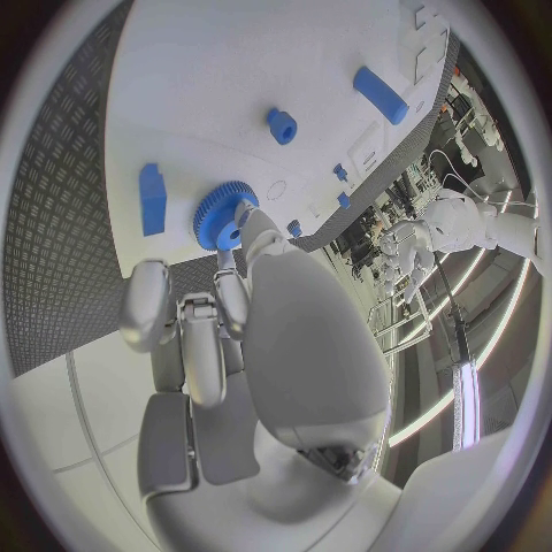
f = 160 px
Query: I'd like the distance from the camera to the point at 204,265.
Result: 8.0 in.
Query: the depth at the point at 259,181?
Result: 5.1 in.
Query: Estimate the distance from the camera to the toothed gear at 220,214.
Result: 4.5 in.
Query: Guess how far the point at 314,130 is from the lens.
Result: 4.1 in.
